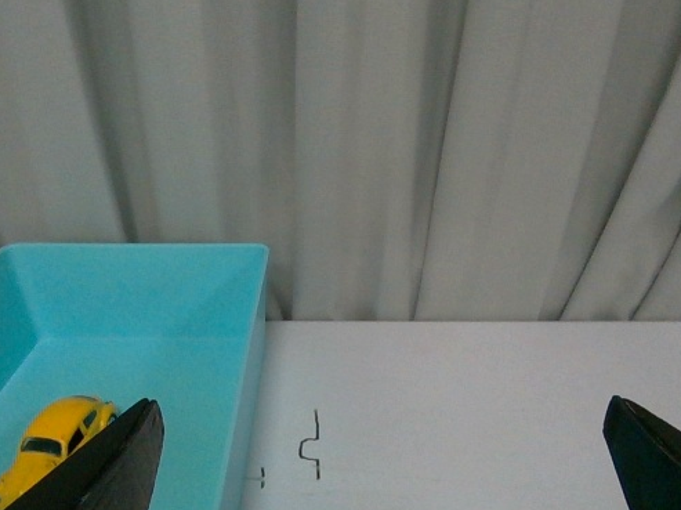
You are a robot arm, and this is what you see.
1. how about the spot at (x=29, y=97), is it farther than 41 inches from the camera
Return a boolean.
false
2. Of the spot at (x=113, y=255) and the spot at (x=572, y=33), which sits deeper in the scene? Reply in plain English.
The spot at (x=113, y=255) is further.
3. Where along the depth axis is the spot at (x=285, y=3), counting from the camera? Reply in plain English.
About 16.4 inches from the camera.
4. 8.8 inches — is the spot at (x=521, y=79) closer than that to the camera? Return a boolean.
false
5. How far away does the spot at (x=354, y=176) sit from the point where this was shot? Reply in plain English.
Roughly 18.8 inches.
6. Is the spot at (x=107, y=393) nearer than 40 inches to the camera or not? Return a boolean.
true
